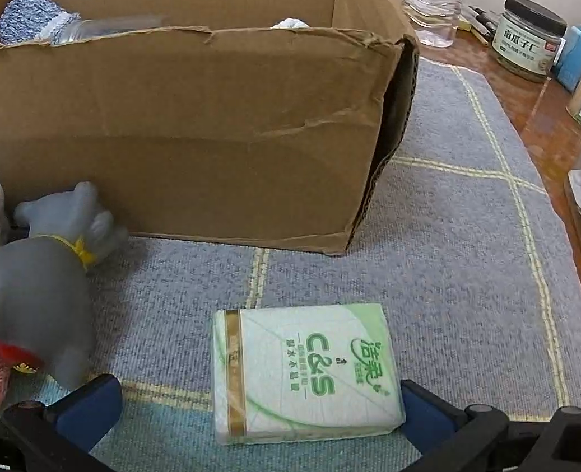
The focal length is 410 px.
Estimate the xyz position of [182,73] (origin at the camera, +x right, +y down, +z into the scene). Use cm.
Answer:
(-3.1, -4.9, 11.5)

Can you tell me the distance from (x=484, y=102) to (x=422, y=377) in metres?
0.251

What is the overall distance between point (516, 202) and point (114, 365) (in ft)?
0.762

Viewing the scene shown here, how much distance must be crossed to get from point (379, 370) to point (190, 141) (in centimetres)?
9.8

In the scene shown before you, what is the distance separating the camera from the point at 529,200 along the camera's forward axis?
23.0cm

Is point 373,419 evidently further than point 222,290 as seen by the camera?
No

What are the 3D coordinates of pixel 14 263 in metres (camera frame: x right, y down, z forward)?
(-0.089, 0.007, 0.113)

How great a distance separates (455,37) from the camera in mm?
417

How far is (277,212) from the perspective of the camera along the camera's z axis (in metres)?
0.167

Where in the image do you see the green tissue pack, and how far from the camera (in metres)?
(306,372), 0.121 metres

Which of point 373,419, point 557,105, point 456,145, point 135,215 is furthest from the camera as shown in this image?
point 557,105

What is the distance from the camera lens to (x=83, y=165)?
143 millimetres

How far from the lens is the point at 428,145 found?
9.96 inches

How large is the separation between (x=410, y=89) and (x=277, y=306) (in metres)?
0.099

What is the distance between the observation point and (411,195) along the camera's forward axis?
22.0 cm

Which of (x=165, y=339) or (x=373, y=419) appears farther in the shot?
(x=165, y=339)

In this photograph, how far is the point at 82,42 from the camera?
0.342ft

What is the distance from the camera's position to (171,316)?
0.530ft
